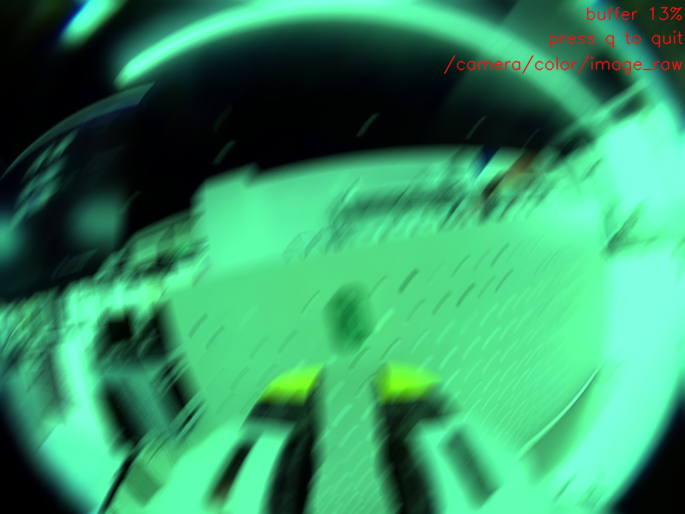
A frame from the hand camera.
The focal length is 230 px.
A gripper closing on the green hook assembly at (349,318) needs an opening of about 0.025 m.
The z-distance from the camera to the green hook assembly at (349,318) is 0.168 m.
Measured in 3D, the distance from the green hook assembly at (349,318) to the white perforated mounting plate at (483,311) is 0.124 m.
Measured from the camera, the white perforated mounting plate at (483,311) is 0.178 m away.
